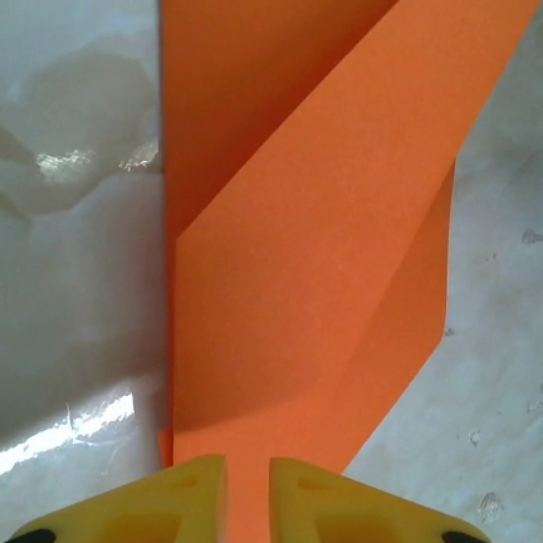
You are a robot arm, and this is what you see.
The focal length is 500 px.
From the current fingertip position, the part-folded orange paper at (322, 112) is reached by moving 2 centimetres right, 6 centimetres up and 6 centimetres forward.
